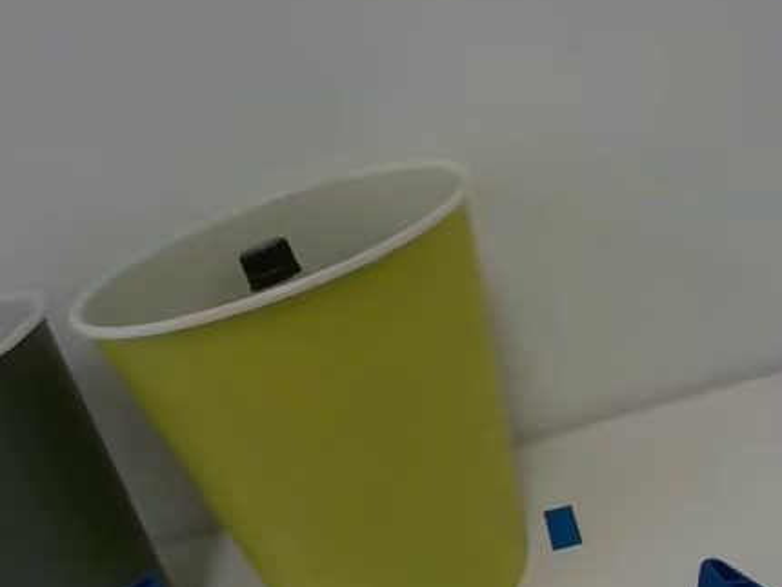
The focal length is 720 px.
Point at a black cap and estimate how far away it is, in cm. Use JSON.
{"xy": [270, 264], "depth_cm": 41.9}
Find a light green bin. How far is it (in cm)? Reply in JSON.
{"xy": [346, 453], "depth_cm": 32.1}
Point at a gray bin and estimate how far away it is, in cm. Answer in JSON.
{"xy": [64, 509], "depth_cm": 35.8}
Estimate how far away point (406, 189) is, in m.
0.42
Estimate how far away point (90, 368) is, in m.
0.48
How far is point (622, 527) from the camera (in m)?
0.44
